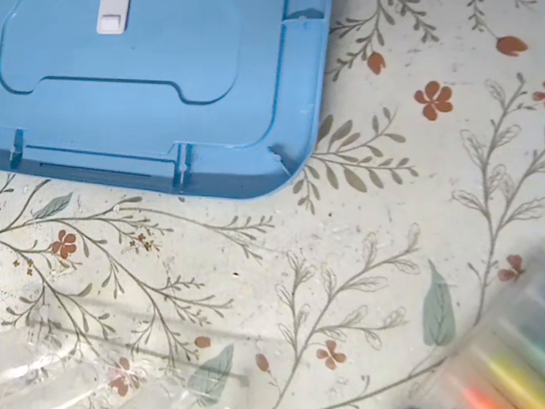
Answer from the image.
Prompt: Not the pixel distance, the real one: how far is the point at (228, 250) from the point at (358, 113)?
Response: approximately 9.3 cm

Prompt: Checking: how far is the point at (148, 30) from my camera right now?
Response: approximately 29.8 cm

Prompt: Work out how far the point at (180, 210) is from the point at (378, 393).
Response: approximately 12.3 cm

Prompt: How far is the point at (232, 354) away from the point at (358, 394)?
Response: approximately 6.0 cm

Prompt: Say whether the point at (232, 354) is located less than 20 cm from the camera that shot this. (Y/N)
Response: N

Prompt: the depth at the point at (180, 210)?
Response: approximately 29.8 cm

